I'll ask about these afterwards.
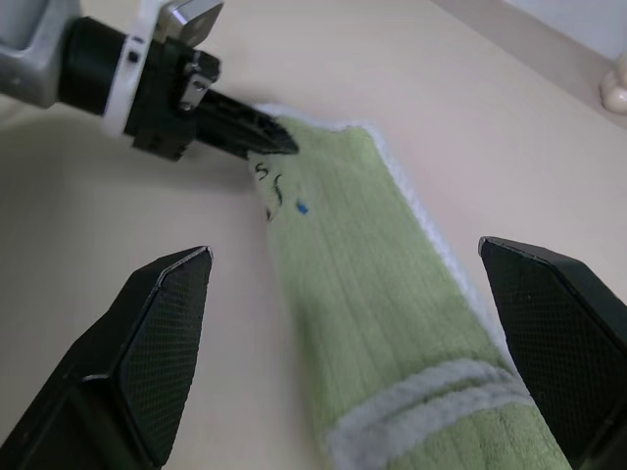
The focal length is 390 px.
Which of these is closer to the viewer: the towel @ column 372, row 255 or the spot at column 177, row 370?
the spot at column 177, row 370
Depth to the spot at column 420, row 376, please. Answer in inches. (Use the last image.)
6.7 inches
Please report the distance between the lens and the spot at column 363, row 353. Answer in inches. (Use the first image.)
6.9 inches
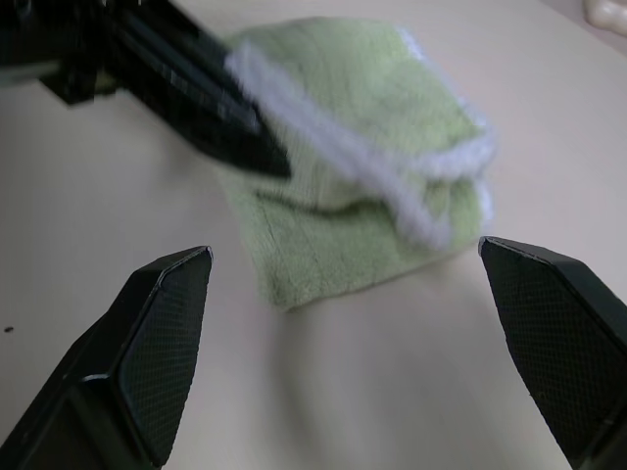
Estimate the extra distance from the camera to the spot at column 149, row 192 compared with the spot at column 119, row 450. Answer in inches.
4.6 inches
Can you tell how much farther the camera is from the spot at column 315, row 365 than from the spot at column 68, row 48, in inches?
1.1 inches
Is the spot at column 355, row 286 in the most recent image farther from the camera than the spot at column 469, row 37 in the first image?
no
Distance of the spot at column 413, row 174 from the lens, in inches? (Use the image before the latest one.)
10.9 inches
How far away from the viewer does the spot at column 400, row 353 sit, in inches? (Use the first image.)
7.0 inches
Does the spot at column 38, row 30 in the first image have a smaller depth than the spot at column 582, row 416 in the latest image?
no
